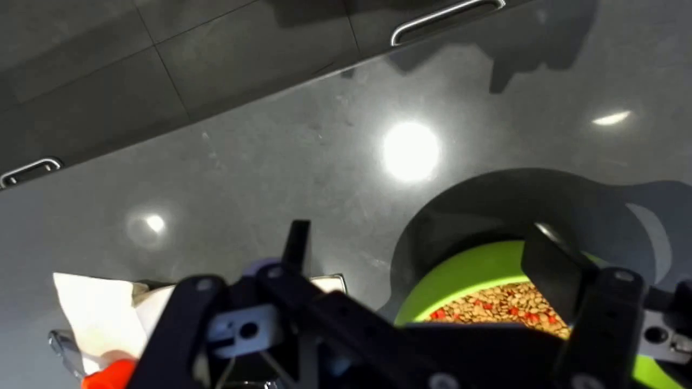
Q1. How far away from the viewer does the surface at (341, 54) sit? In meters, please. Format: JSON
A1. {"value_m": 1.100}

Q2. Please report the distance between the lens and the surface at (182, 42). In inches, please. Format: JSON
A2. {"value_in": 46.3}

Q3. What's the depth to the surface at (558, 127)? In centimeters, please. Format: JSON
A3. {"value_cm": 26.7}

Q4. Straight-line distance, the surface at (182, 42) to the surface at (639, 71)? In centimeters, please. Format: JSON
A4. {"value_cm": 120.6}

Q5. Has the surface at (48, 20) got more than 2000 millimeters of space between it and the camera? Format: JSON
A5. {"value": false}

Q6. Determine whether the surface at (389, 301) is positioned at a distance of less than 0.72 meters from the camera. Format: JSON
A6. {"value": true}

